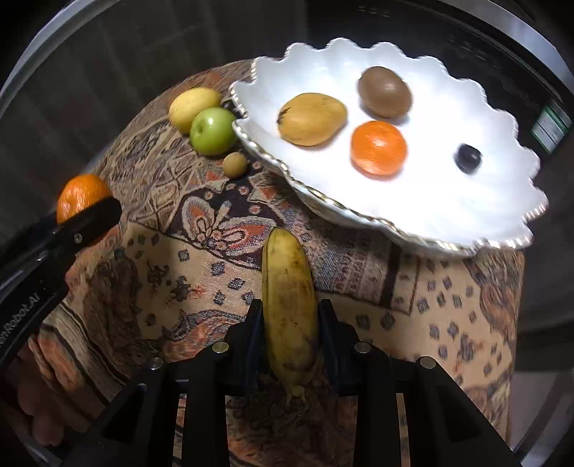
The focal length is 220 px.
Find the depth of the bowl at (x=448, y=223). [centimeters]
13.6
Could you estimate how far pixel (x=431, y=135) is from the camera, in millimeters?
179
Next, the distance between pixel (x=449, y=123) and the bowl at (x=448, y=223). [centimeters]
14.5
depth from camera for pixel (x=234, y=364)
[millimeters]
71
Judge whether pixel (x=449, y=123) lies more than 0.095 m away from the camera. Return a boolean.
True
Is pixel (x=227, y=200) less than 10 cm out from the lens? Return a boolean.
False
